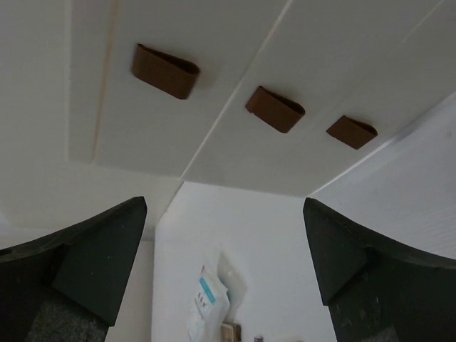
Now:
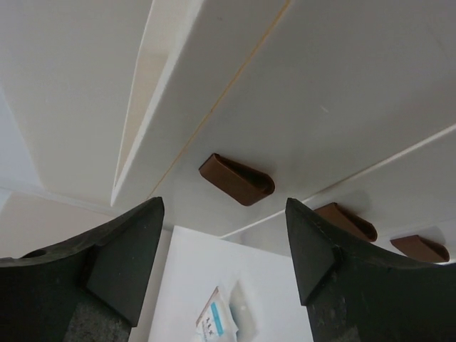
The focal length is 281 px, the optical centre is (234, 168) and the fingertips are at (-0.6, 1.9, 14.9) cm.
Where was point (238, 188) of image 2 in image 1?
[169, 77]
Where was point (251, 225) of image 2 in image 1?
[204, 142]
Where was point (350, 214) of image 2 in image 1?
[282, 98]
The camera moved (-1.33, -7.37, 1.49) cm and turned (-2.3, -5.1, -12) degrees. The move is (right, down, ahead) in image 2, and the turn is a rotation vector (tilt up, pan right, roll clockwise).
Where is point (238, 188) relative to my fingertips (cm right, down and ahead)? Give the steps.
In image 1: (169, 77)
Lens distortion: small
Without the rotation = (169, 77) rotated by (2.3, 5.1, 12) degrees = (215, 57)
Parallax in y = 57 - 188 = -131 px
Pixels from centre = 57 - 168 = -111 px
Depth = (focal length * move down - pixels from centre * move ahead) / parallax = (281 * (-7.37) - (-111) * 1.49) / (-131) = (-2070.97 - (-165.39)) / (-131) = -1905.58 / (-131) = 14.5 cm
Right of the camera = (x - centre x) * depth / focal length = (238 - 234) * 14.5 / 281 = 0.2 cm
Down from the camera = (y - centre y) * depth / focal length = (188 - 168) * 14.5 / 281 = 1.0 cm
Offset = (right, down, depth) - fingertips = (0.2, 1.0, 14.5) - (-0.6, 1.9, 14.9) = (0.8, -0.9, -0.4) cm
Between the fingers? yes
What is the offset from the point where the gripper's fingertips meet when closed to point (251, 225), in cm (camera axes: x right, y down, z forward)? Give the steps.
In image 1: (204, 142)
Lens distortion: small
Without the rotation = (204, 142) rotated by (2.3, 5.1, 12) degrees = (236, 128)
Parallax in y = 128 - 225 = -97 px
Pixels from centre = 128 - 168 = -40 px
Depth = (focal length * move down - pixels from centre * move ahead) / parallax = (281 * (-7.37) - (-40) * 1.49) / (-97) = (-2070.97 - (-59.6)) / (-97) = -2011.37 / (-97) = 20.7 cm
Right of the camera = (x - centre x) * depth / focal length = (251 - 234) * 20.7 / 281 = 1.3 cm
Down from the camera = (y - centre y) * depth / focal length = (225 - 168) * 20.7 / 281 = 4.2 cm
Offset = (right, down, depth) - fingertips = (1.3, 4.2, 20.7) - (-0.6, 1.9, 14.9) = (1.9, 2.3, 5.8) cm
Between the fingers? no
